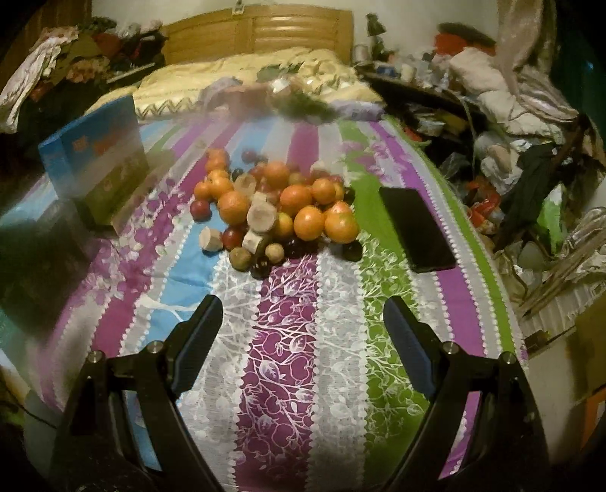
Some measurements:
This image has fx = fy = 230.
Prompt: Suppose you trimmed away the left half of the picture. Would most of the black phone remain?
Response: yes

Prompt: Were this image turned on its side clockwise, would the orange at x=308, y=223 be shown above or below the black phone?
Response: above

